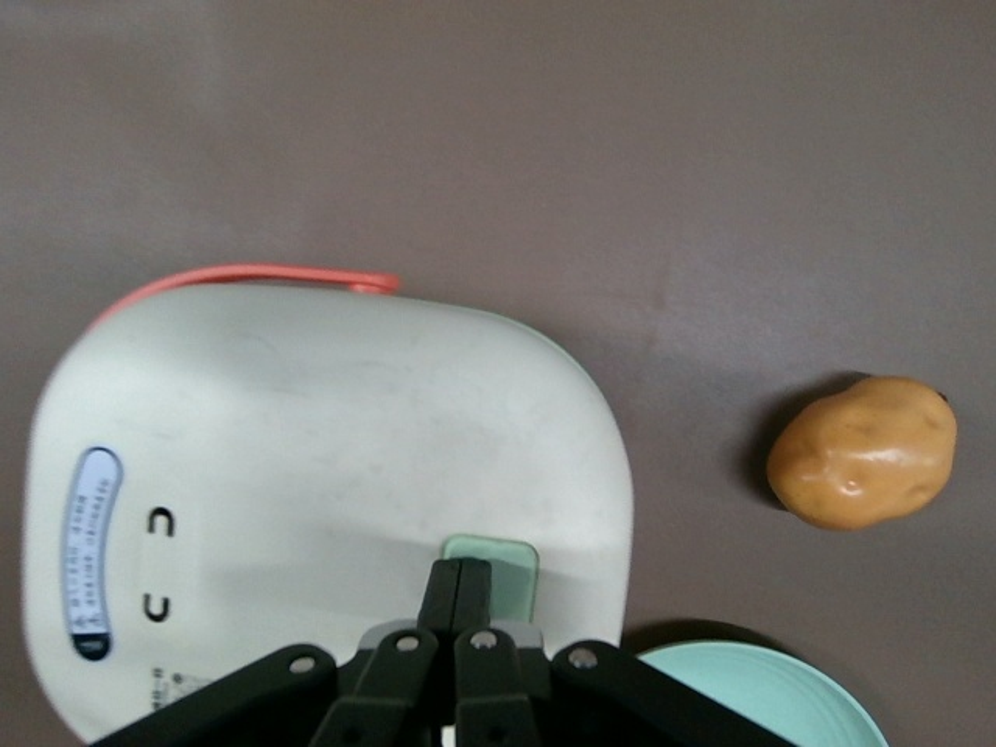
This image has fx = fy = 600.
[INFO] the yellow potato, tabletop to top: 2.1 inches
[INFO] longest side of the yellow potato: 3.5 inches
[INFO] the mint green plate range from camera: 13.0 inches
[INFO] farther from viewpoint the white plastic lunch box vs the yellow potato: The yellow potato
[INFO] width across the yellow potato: 2.5 inches
